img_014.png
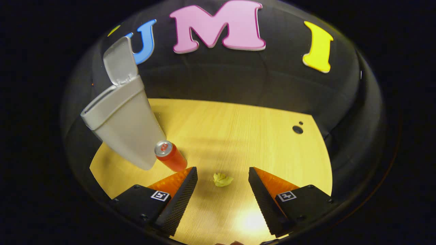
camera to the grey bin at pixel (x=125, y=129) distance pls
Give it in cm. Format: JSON {"value_cm": 19.3}
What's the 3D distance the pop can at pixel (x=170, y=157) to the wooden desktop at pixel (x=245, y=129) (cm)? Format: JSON {"value_cm": 28.6}
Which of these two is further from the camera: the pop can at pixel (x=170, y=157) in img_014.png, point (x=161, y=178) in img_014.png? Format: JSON {"value": "point (x=161, y=178) in img_014.png"}
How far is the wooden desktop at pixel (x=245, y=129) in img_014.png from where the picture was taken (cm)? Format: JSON {"value_cm": 40.8}
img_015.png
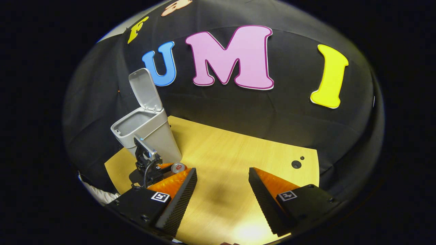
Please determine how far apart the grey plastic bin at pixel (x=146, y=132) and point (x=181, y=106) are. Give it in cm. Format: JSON {"value_cm": 40.2}
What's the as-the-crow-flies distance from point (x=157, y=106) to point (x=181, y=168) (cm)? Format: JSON {"value_cm": 26.2}
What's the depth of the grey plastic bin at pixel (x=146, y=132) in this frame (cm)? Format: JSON {"value_cm": 28.2}
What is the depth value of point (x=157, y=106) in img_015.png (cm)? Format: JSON {"value_cm": 34.4}
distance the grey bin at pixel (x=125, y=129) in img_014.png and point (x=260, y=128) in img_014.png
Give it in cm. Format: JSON {"value_cm": 44.4}
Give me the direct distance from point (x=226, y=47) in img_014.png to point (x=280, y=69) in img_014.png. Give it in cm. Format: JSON {"value_cm": 21.2}
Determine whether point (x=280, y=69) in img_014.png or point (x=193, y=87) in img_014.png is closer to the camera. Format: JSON {"value": "point (x=280, y=69) in img_014.png"}
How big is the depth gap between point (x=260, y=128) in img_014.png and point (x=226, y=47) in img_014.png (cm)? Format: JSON {"value_cm": 12.4}
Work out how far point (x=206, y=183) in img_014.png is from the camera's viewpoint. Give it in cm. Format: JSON {"value_cm": 26.4}
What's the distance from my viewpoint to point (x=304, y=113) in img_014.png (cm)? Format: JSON {"value_cm": 44.1}
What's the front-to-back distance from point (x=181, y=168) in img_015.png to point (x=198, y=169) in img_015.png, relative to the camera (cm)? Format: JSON {"value_cm": 10.9}
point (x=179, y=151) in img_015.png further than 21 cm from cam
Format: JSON {"value": true}
